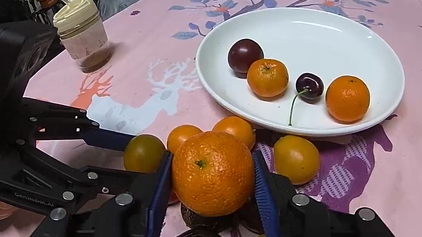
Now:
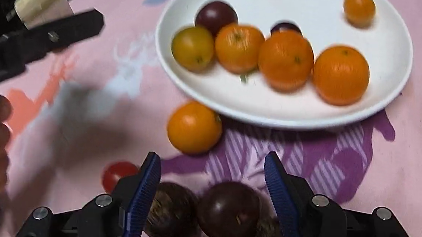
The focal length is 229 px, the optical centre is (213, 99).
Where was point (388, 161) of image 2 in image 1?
[387, 167]
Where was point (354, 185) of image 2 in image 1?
[361, 185]
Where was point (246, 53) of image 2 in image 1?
[273, 81]
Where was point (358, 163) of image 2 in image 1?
[363, 167]
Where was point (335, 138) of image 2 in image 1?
[344, 148]
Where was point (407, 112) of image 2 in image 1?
[401, 129]
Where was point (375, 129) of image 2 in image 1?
[375, 142]
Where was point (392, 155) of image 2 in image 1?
[390, 162]
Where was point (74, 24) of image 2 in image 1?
moved
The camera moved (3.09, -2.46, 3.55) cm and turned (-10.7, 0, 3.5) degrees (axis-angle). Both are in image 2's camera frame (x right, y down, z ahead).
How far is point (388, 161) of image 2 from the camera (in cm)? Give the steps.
In image 1: (387, 167)
Lens distortion: too large to triangulate
Depth ≈ 12.9 cm
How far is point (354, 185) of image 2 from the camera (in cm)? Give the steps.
In image 1: (361, 185)
Lens distortion: too large to triangulate
Depth ≈ 12.7 cm
